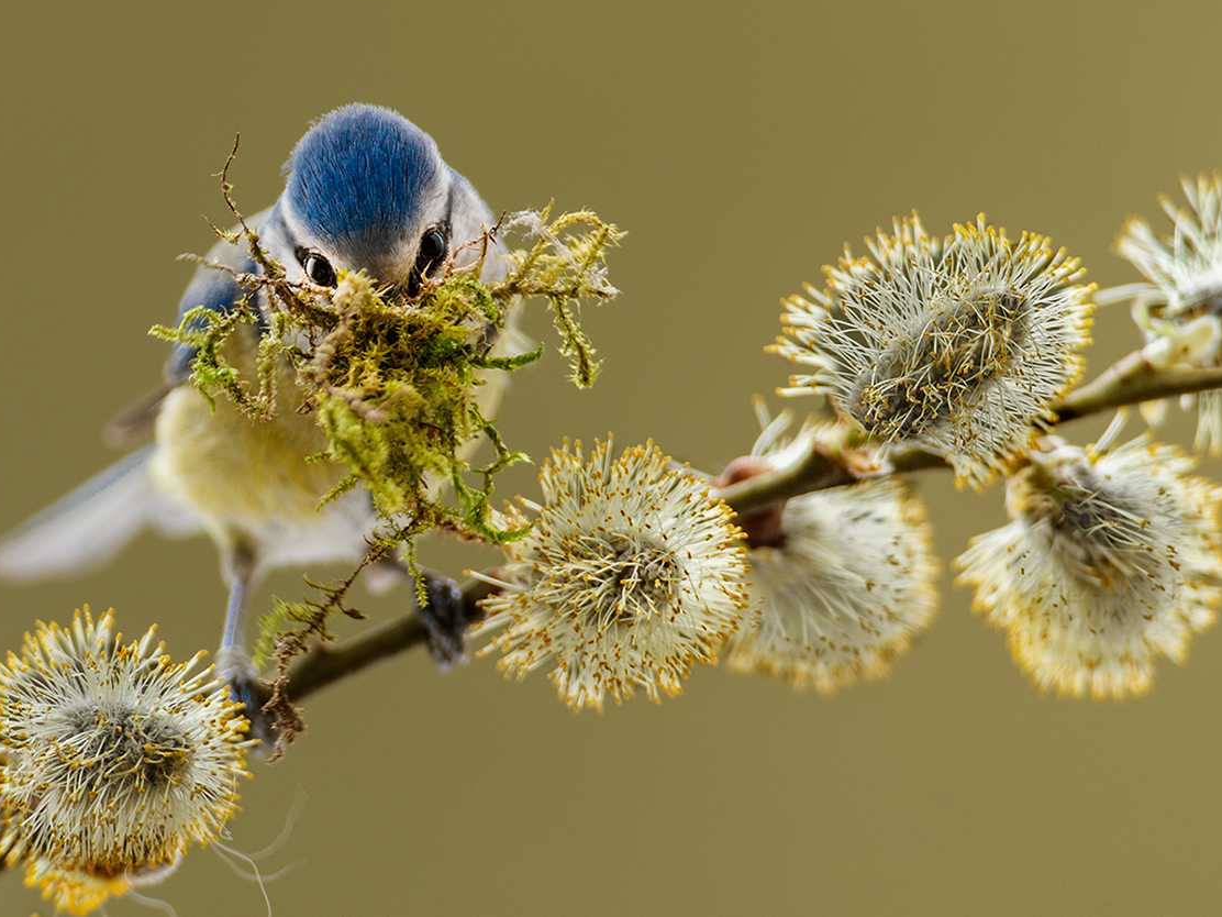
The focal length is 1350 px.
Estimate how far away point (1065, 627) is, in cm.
13.0
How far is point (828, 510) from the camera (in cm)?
13.4
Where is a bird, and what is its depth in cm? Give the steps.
Position in the image: (251, 460)
Edges: (66, 575), (426, 134)
Size in the image = √((426 − 66)² + (575 − 134)²) = 569 px
Actual size ≈ 7.0 cm
Distance = focal length × actual size / size in the image = 1350 × 7.0 / 569 = 16.6 cm
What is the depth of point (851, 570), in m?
0.134
